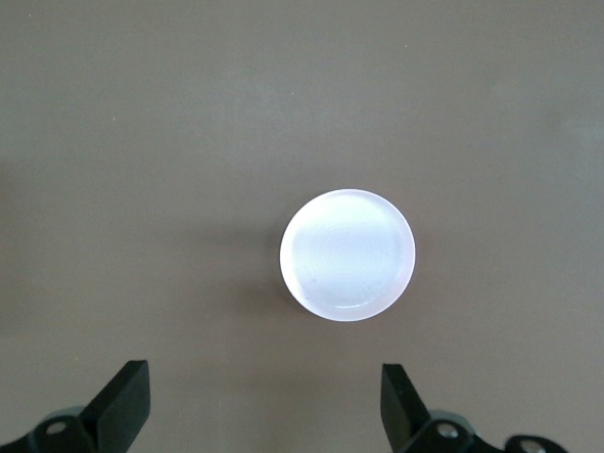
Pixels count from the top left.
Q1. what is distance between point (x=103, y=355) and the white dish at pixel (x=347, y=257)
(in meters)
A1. roughly 0.384 m

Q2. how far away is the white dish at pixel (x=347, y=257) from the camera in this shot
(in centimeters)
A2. roughly 55.6 cm

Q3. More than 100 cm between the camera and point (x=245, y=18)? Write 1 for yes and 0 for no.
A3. 0

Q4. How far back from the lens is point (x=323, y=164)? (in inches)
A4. roughly 21.2 in

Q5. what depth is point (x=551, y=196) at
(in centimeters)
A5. roughly 55.6 cm

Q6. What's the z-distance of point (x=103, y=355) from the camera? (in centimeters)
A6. roughly 57.0 cm

